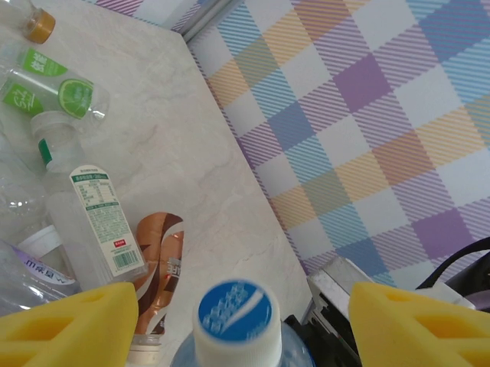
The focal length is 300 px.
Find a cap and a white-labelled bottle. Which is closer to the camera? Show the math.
Cap: pixel (41, 30), depth ≈ 37.5 cm
White-labelled bottle: pixel (104, 255), depth ≈ 27.8 cm
Comparison: 27.8 < 37.5
Answer: white-labelled bottle
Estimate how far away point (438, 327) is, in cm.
7.0
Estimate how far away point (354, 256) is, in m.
0.697
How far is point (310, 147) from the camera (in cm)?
69.3
